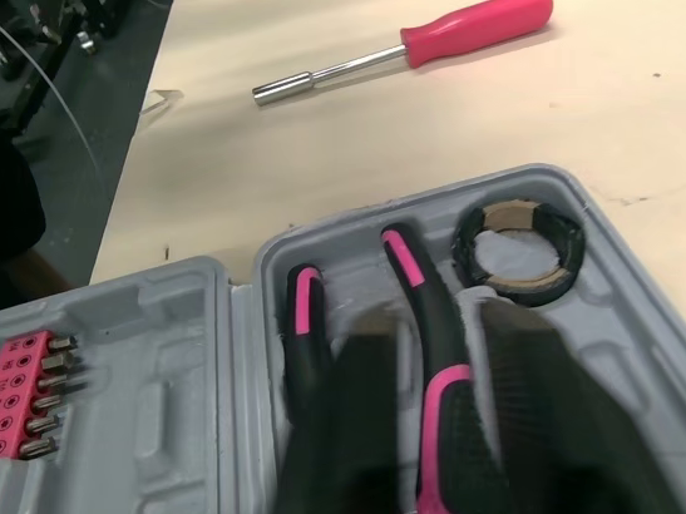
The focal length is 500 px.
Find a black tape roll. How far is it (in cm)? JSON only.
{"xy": [518, 215], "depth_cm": 18.0}
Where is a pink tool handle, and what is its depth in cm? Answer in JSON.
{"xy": [509, 16], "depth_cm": 27.2}
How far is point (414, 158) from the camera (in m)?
0.230
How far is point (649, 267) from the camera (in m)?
0.171
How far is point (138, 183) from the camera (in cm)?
25.5
